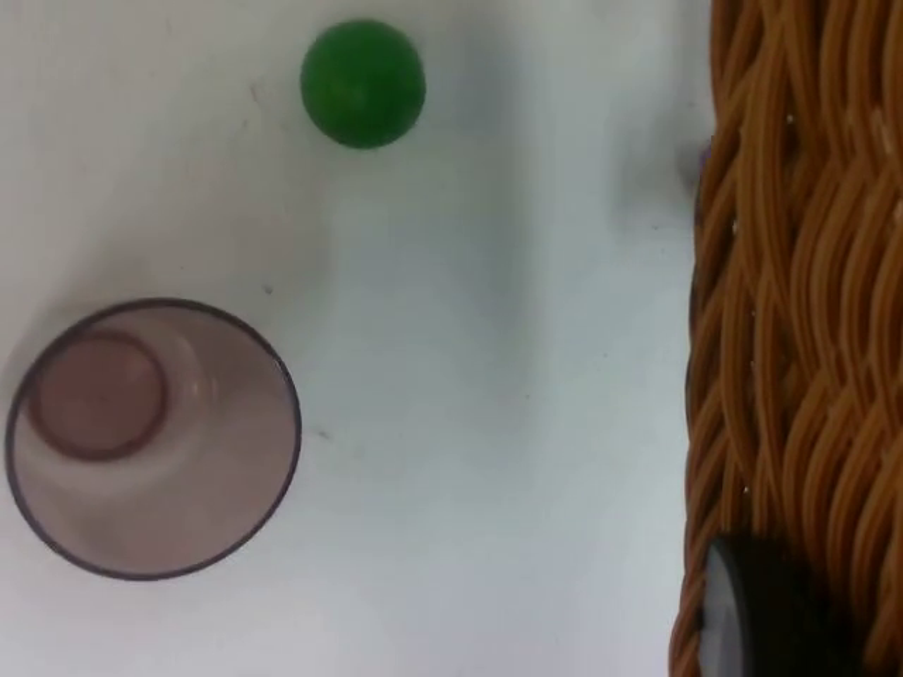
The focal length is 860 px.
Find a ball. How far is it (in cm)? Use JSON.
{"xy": [363, 83], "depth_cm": 30.2}
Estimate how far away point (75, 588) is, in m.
0.296
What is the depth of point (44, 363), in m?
0.208
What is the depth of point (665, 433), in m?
0.430
